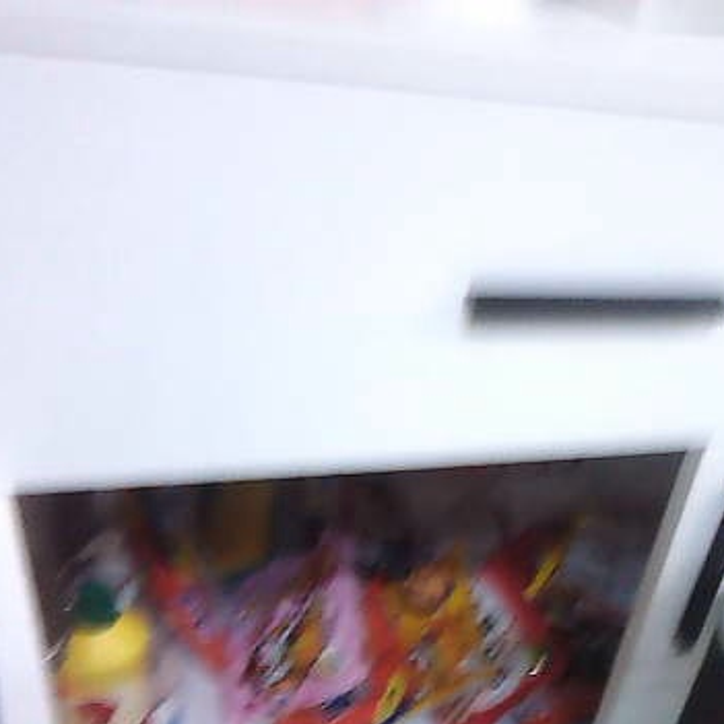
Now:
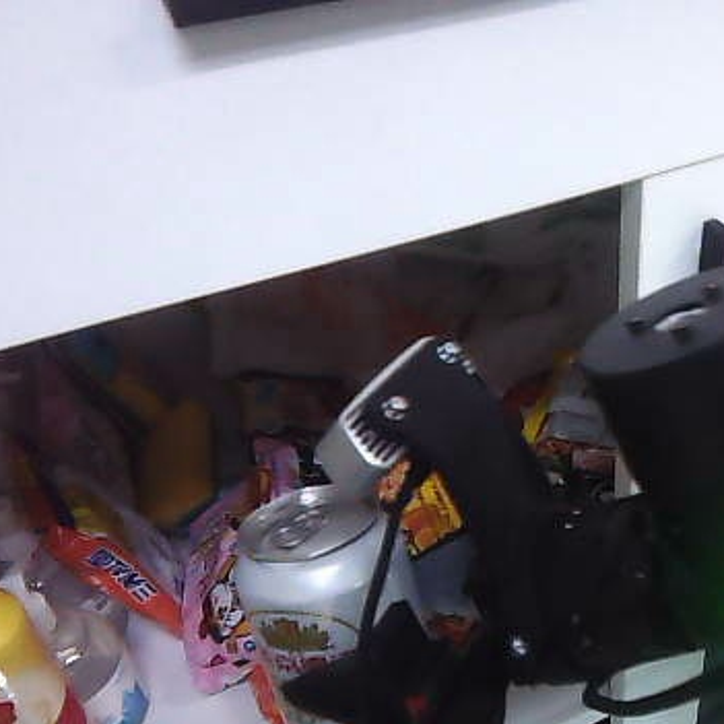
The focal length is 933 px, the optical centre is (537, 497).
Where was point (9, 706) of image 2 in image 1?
[109, 709]
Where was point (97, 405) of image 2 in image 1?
hidden
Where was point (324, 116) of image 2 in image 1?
[521, 381]
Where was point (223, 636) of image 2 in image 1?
[261, 688]
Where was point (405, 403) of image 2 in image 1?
moved
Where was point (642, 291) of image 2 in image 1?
[680, 526]
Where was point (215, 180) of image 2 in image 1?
[443, 405]
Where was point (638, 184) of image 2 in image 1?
[698, 451]
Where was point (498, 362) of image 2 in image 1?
[523, 503]
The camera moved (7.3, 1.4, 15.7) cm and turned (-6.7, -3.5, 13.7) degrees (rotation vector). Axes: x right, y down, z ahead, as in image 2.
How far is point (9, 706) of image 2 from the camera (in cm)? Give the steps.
In image 1: (109, 709)
Lens distortion: small
Corrected for the turn = (109, 709) rotated by (6.7, 3.5, -13.7) degrees = (231, 678)
Shift in x = 231 - 9 = 222 px
Pixels from centre = 231 - 537 = -306 px
Depth = (focal length * move right - pixels from centre * move ahead) / shift = (933 * 7.3 - (-306) * 15.7) / 222 = (6810.9 - (-4804.2)) / 222 = 11615.1 / 222 = 52.3 cm
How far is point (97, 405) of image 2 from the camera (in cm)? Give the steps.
In image 1: hidden, so can't triangulate
Depth by eye ≈ 84.0 cm
